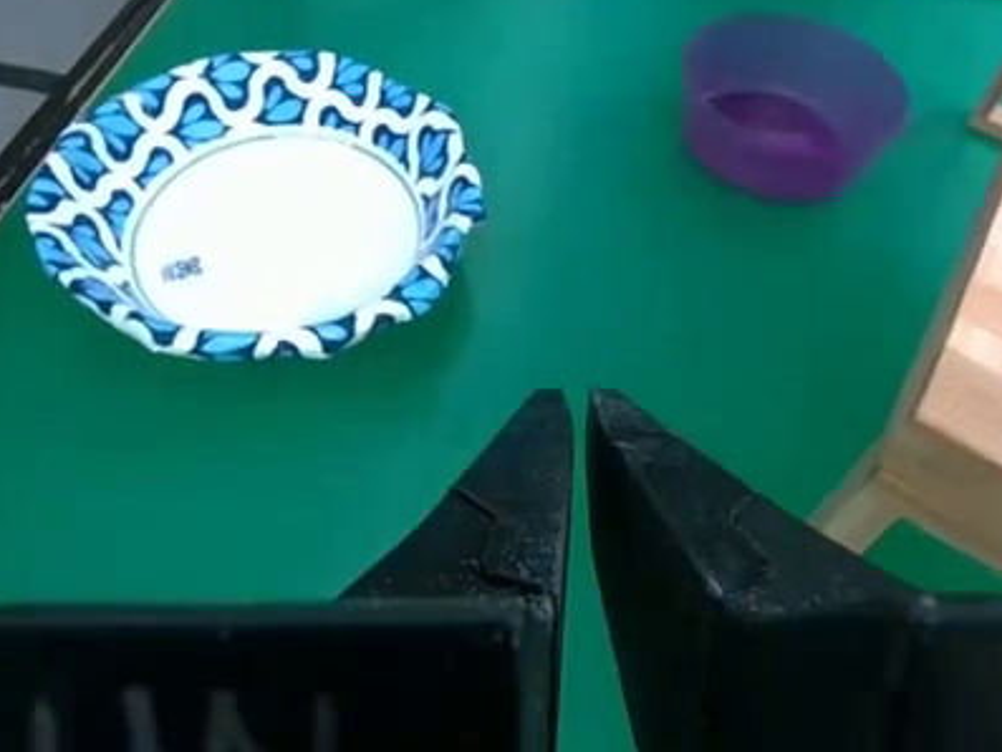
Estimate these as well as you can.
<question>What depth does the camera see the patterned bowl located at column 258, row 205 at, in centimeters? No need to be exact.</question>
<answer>39 cm</answer>
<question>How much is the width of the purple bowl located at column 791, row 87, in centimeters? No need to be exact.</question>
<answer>12 cm</answer>
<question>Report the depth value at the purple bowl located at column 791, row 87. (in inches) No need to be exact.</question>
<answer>19 in</answer>
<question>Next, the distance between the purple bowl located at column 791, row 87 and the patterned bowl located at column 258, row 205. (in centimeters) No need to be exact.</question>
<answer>30 cm</answer>
